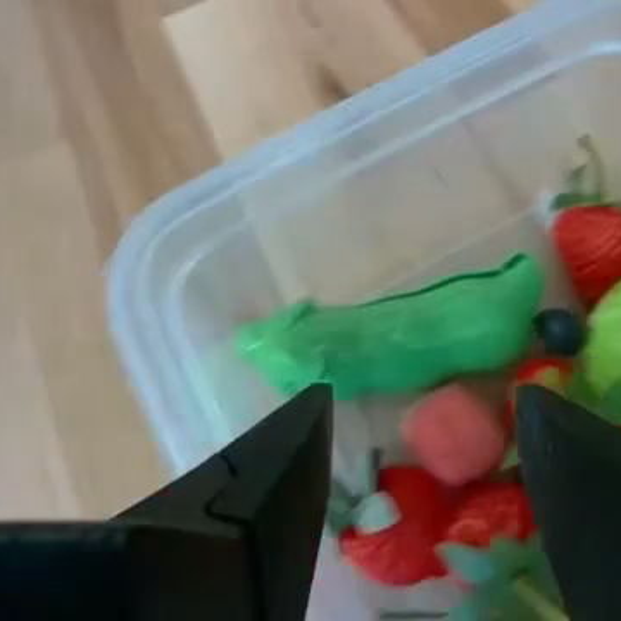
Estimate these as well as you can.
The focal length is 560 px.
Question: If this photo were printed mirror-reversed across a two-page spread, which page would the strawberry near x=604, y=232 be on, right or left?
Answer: left

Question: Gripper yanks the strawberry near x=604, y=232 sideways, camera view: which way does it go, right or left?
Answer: left

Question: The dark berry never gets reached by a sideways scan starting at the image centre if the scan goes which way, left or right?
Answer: left

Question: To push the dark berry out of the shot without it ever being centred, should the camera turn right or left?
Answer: left

